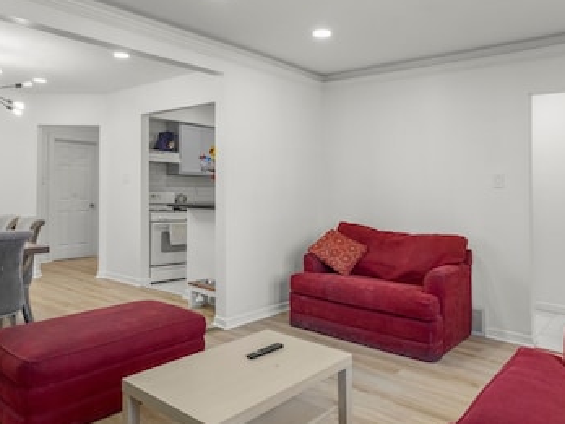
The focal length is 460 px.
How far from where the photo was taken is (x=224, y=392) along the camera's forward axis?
6.07 feet

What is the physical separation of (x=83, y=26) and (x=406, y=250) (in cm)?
306

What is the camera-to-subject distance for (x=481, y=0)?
287 cm

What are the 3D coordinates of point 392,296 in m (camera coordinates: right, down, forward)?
(0.82, 0.62, 3.51)

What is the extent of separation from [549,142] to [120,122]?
4.97 m

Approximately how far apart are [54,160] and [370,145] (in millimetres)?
5177

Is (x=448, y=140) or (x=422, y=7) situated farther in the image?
(x=448, y=140)

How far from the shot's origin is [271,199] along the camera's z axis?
178 inches

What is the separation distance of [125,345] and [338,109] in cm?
333

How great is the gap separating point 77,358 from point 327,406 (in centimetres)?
128

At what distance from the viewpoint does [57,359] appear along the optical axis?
2326mm

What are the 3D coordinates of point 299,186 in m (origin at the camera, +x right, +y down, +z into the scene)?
(0.18, -0.29, 4.83)

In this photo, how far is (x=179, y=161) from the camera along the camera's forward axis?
6686 mm

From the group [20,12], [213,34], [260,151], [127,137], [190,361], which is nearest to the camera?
[190,361]

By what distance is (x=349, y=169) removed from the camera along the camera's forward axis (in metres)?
4.88

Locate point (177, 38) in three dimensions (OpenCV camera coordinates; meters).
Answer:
(-0.82, -1.36, 3.45)

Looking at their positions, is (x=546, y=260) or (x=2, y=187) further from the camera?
(x=2, y=187)

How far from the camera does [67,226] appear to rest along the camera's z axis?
24.5 feet

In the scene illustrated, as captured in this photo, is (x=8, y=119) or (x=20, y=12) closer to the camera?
(x=20, y=12)

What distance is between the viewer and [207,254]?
4.91 m

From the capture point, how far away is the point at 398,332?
3505 millimetres

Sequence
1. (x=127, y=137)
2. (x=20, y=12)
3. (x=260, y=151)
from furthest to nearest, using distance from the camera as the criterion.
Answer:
(x=127, y=137) → (x=260, y=151) → (x=20, y=12)

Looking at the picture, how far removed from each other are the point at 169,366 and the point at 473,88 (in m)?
3.42
